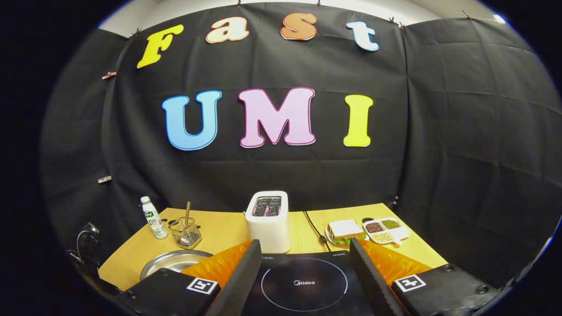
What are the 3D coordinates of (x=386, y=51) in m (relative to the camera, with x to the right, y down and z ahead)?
(0.638, -0.782, 0.806)

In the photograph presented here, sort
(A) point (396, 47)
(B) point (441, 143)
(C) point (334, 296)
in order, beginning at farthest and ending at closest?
1. (A) point (396, 47)
2. (B) point (441, 143)
3. (C) point (334, 296)

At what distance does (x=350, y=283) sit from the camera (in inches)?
12.05

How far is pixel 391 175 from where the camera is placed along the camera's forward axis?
3.132ft

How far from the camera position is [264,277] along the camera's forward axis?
37.1cm

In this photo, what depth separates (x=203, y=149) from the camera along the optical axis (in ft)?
2.90

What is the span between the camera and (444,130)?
25.29 inches

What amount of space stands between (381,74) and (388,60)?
0.15 metres

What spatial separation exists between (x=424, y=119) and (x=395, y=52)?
550mm

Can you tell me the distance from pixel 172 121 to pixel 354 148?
3.275ft

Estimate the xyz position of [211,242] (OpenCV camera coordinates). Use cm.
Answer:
(-28.7, 37.1, 60.5)

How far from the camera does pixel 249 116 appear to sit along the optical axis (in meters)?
0.86

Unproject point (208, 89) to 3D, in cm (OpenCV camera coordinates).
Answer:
(-38.8, -40.0, 82.3)

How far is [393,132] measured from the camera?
901 mm

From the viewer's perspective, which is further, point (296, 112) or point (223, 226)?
point (296, 112)

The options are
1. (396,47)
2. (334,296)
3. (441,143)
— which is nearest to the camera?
(334,296)

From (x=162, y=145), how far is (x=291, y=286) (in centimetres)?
95.1

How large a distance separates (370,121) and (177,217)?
1150 millimetres

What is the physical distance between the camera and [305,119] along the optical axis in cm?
87.3

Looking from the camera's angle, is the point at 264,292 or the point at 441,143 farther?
the point at 441,143

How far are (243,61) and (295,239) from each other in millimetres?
968

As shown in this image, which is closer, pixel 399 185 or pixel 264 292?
pixel 264 292

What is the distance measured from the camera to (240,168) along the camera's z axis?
2.989ft
